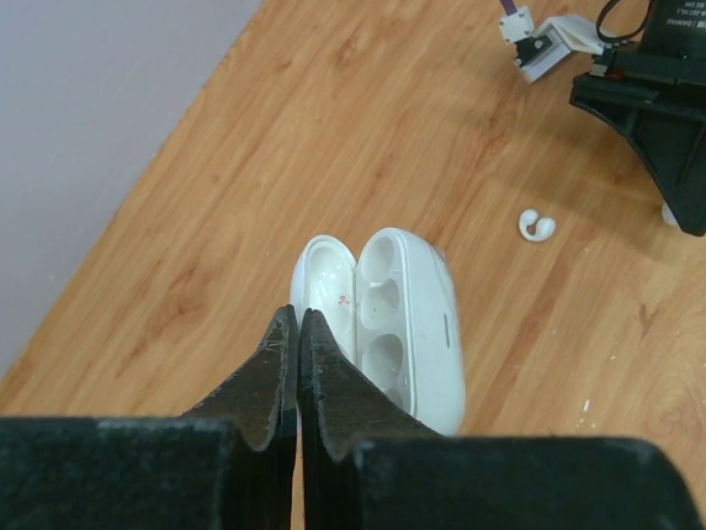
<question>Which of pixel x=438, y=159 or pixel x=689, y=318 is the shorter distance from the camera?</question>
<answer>Pixel x=689, y=318</answer>
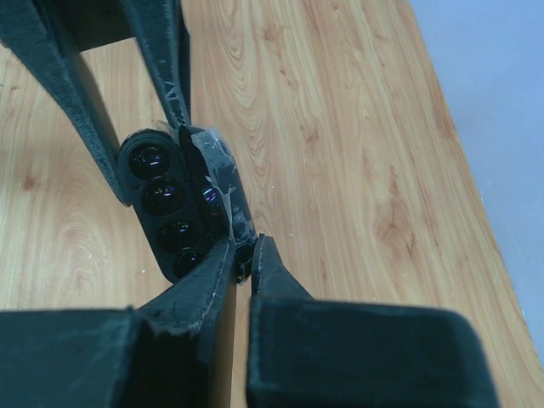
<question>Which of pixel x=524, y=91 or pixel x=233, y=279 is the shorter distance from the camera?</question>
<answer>Pixel x=233, y=279</answer>
